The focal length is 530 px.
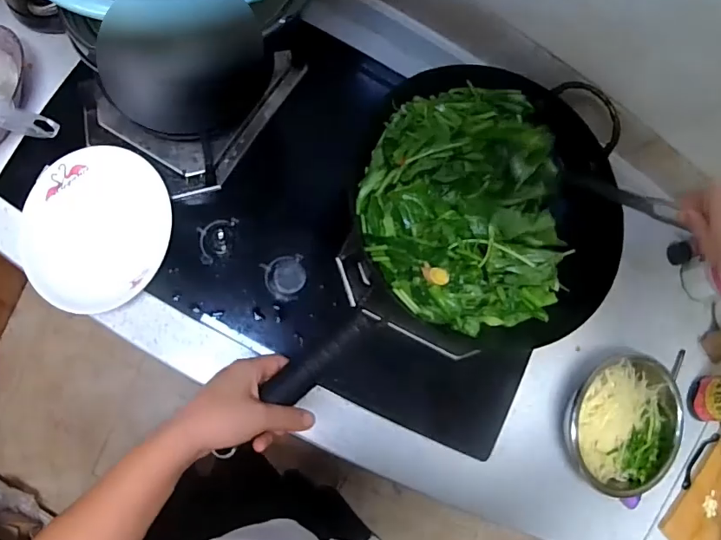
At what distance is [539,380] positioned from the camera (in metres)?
0.681

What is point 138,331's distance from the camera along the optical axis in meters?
0.600

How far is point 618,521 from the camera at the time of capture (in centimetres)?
66.8

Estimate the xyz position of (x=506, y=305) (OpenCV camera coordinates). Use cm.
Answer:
(16.0, 3.9, 57.0)

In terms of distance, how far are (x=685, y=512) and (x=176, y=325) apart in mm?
813

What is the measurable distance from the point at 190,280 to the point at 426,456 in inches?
14.25

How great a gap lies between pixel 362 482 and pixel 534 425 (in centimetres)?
75.2

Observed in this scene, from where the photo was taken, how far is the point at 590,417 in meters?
0.629

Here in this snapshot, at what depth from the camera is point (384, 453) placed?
64.1 centimetres

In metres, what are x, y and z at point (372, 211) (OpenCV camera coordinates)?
(0.012, -0.062, 0.564)

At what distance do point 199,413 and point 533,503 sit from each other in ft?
1.599

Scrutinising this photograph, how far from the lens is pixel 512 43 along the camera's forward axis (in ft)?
2.104

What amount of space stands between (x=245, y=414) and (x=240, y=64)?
13.73 inches

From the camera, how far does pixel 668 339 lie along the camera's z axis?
75.7 centimetres

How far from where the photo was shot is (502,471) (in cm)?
64.4

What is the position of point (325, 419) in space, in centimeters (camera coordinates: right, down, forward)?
(-4.8, 18.8, 65.6)

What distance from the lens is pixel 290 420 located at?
1.387 ft

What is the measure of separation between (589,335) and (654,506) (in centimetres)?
30.4
